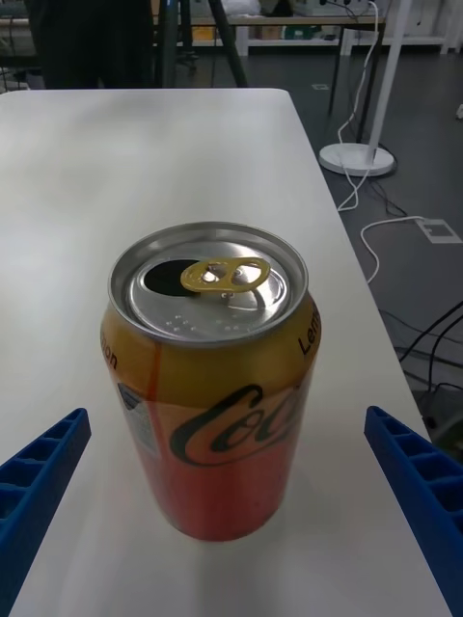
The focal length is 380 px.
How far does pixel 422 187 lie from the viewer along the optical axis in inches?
85.83

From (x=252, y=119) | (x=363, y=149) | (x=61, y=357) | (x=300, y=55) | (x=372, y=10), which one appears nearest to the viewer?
(x=61, y=357)

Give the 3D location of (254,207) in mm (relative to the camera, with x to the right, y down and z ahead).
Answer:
(26, -111, 408)

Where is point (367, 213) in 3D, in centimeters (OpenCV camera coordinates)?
(72.2, -50.9, 198.0)

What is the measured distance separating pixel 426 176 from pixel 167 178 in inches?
91.17

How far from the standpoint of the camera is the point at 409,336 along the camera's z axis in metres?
1.327

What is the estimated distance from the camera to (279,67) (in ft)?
14.469

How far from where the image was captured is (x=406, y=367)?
122.2 centimetres

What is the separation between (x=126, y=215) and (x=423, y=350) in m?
1.189

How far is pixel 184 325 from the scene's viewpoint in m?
0.096

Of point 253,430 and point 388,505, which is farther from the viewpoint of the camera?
point 388,505

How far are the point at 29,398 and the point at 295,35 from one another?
5780 mm

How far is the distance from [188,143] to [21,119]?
1.082 ft

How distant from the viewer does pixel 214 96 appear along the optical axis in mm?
746

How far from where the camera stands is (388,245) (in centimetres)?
175.2

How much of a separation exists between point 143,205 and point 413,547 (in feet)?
1.222

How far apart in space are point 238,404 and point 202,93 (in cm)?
81.8

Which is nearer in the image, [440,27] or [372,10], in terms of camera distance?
[372,10]

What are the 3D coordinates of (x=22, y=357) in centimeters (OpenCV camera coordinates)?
(-13.8, 3.1, 25.1)

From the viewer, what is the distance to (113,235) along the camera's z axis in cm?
36.7

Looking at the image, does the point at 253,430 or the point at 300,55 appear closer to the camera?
the point at 253,430

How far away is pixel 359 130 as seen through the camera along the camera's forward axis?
2680 mm

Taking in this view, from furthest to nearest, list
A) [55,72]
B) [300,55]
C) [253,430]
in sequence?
[300,55] > [55,72] > [253,430]
